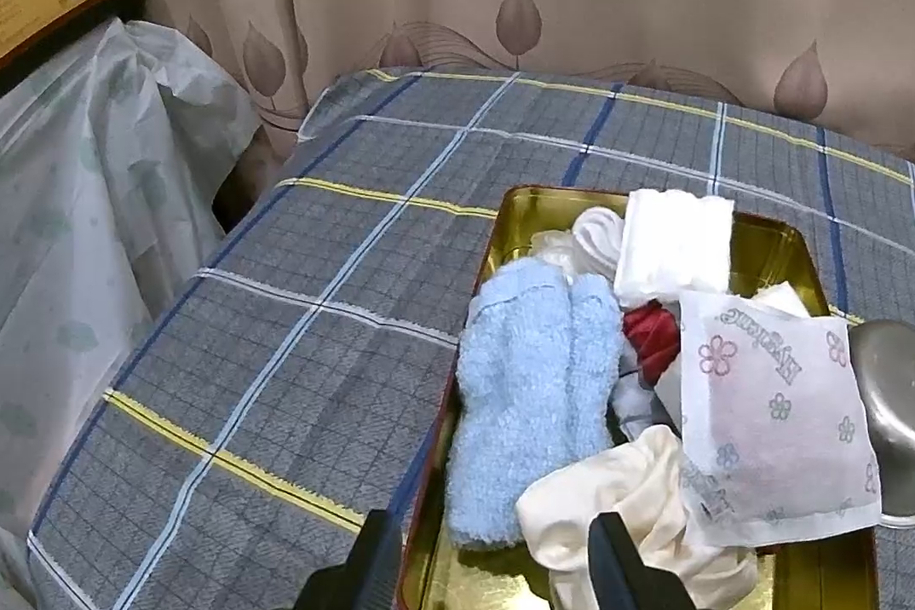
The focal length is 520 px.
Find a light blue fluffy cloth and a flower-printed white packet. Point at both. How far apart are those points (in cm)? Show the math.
Light blue fluffy cloth: pixel (537, 342), depth ~ 18.7 cm
Flower-printed white packet: pixel (779, 465), depth ~ 15.1 cm
Offset across the image ~ 8.8 cm
Depth offset = 18.7 - 15.1 = 3.6 cm
Total distance = sqrt(offset across the image**2 + depth offset**2) = sqrt(8.8**2 + 3.6**2) = 9.5 cm
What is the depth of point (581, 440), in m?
0.18
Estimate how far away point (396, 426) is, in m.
0.25
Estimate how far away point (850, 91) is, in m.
0.36
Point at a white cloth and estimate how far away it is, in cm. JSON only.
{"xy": [674, 246], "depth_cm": 19.3}
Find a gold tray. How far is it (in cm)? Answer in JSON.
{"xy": [811, 600], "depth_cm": 17.6}
